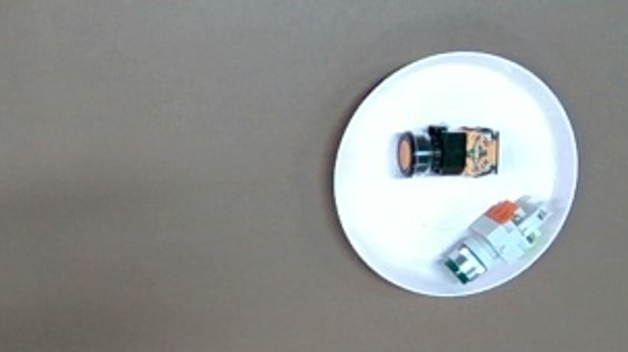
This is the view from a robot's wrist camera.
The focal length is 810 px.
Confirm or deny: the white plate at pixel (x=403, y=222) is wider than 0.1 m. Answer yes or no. yes
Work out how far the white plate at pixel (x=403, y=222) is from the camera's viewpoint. Maybe 62.2 cm.
